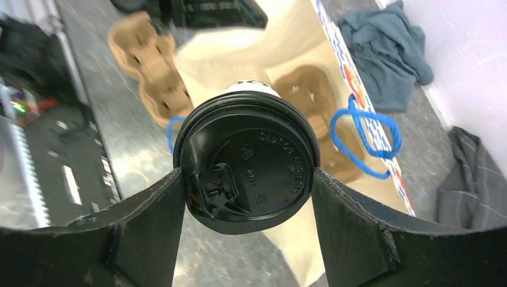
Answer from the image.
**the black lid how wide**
2.9 inches.

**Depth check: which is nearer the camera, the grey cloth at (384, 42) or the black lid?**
The black lid.

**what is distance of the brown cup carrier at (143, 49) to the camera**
19.5 inches.

